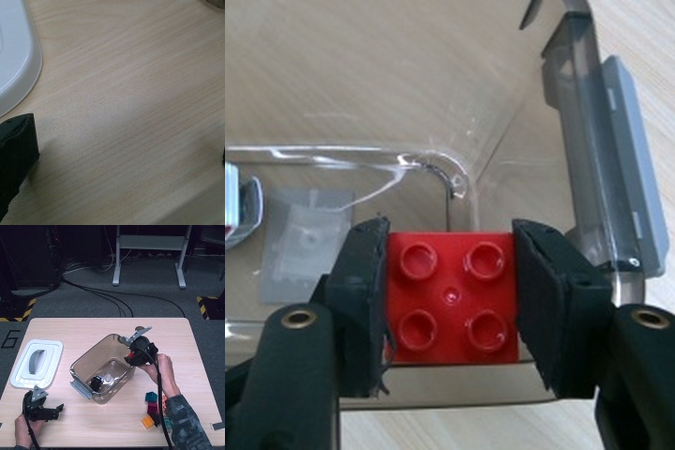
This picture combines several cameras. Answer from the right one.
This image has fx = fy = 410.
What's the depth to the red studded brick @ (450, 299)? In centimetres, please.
9.6 cm

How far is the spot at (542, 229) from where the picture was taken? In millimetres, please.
98 mm

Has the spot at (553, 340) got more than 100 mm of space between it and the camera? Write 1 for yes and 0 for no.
0

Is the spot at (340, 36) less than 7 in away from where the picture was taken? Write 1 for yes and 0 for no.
0

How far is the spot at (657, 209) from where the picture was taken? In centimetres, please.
14.7 cm

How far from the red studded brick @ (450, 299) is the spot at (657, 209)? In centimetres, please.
9.0 cm

